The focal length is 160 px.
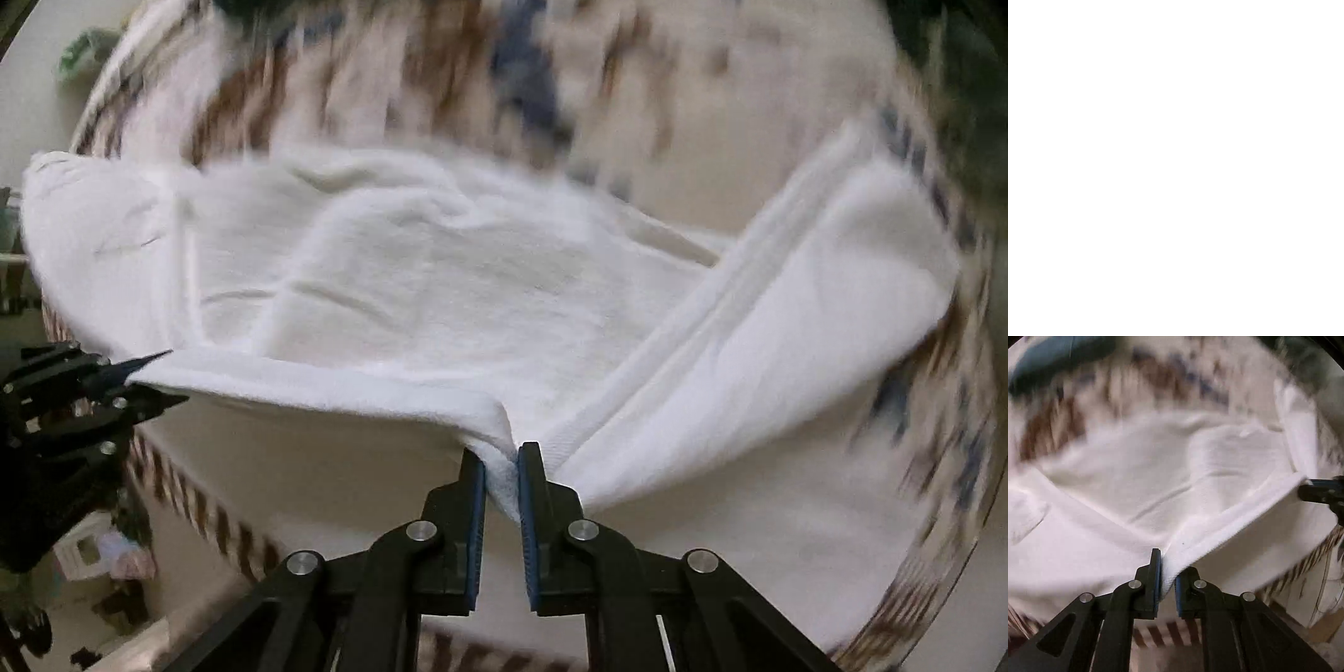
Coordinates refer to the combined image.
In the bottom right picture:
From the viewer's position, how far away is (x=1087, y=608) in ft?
0.165

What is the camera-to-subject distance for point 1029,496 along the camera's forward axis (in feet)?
0.457

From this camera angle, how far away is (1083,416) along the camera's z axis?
16.0 centimetres

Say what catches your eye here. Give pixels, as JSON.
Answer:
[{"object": "white pants", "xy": [1138, 481]}]

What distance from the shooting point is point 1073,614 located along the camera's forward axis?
45 mm

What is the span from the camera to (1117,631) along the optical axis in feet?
0.132
